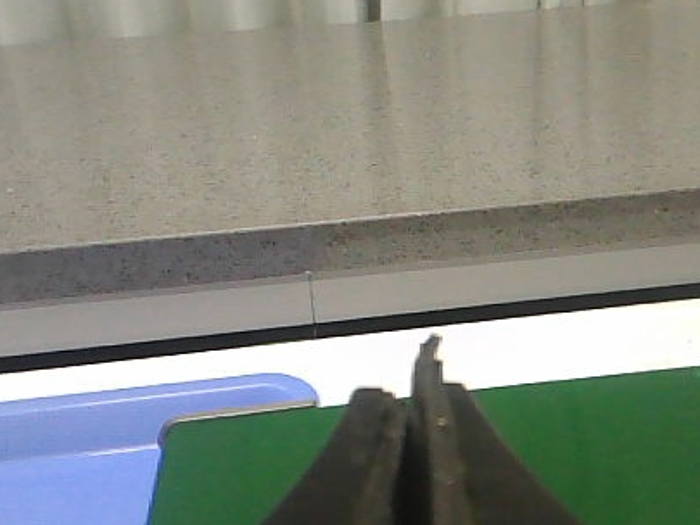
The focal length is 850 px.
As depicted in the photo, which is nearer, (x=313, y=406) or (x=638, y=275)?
(x=313, y=406)

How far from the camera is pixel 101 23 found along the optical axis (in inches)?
45.83

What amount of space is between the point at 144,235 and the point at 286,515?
52.2 cm

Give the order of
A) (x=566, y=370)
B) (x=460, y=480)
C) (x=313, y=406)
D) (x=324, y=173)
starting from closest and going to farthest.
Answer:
(x=460, y=480) < (x=313, y=406) < (x=566, y=370) < (x=324, y=173)

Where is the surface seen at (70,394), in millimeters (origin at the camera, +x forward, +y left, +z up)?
(539, 171, -81)

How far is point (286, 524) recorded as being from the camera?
8.2 cm

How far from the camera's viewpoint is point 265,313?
0.622 meters

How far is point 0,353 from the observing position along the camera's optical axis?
24.56 inches

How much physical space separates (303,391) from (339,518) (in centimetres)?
44.1

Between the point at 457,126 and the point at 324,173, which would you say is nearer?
the point at 324,173

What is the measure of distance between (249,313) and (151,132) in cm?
25.7

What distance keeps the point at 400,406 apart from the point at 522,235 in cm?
49.9

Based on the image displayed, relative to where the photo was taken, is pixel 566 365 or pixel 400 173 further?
pixel 400 173

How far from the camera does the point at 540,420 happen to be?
418 mm

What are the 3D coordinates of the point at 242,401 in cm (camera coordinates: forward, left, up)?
(53.0, 6.6, -8.6)

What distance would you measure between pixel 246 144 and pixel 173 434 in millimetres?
365

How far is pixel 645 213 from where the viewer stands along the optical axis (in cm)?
59.1

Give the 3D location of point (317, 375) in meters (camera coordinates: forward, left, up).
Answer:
(0.586, 0.022, -0.078)

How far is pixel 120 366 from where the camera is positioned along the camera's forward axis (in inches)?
24.17

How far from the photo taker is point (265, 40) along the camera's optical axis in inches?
43.67

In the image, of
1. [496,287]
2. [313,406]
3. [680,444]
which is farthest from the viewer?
[496,287]

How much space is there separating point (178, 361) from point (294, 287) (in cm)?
9.7

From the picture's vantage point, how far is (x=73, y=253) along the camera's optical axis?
22.97 inches
